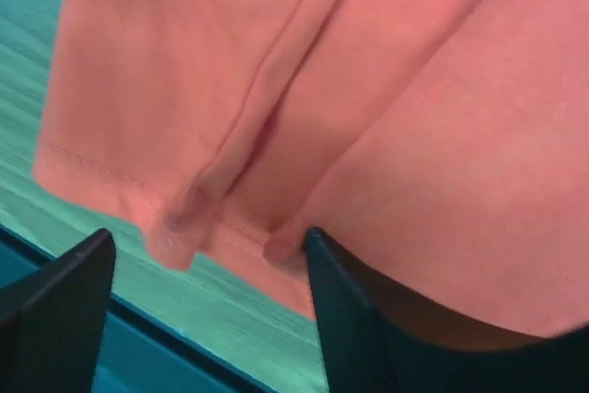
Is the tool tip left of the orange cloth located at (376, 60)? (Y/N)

Y

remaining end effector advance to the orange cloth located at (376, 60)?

Looks like 29 millimeters.

